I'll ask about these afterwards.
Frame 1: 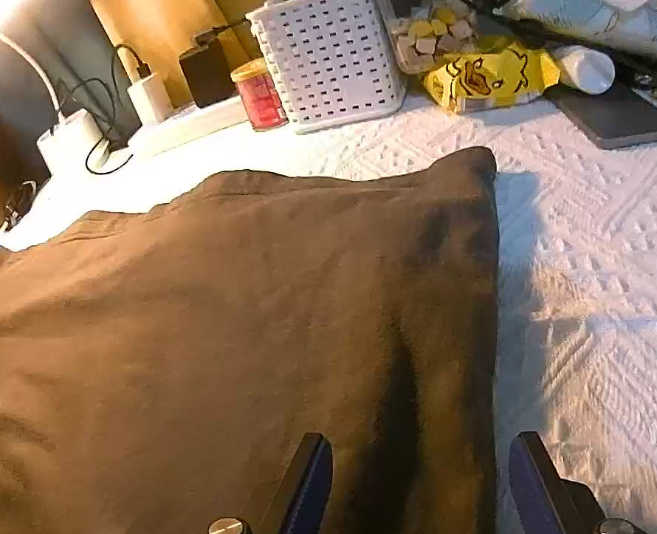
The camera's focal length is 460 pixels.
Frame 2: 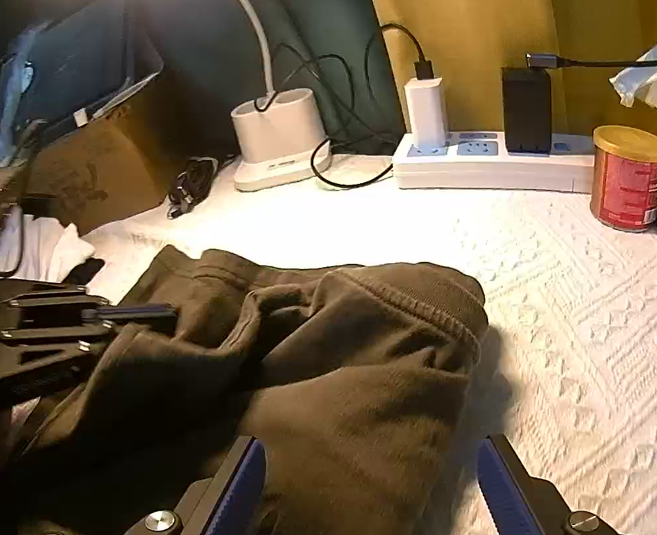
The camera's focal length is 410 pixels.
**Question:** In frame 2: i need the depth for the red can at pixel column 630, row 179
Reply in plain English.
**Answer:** The distance from the camera to the red can at pixel column 630, row 179 is 207 mm.

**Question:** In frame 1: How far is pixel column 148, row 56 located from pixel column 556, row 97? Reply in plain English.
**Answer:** Pixel column 556, row 97 lies at a distance from pixel column 148, row 56 of about 442 mm.

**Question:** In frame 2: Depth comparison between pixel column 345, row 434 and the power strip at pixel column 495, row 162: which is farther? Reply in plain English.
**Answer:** From the camera's viewpoint, the farther of pixel column 345, row 434 and the power strip at pixel column 495, row 162 is the power strip at pixel column 495, row 162.

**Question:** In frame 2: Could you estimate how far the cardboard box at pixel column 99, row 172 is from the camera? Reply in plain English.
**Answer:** The depth of the cardboard box at pixel column 99, row 172 is 411 mm.

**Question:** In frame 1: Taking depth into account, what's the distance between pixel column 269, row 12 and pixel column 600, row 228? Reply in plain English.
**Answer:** As the crow flies, pixel column 269, row 12 to pixel column 600, row 228 is 280 mm.

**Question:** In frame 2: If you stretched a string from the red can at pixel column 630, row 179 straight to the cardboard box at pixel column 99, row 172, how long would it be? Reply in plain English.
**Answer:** The estimated distance from the cardboard box at pixel column 99, row 172 to the red can at pixel column 630, row 179 is 501 mm.

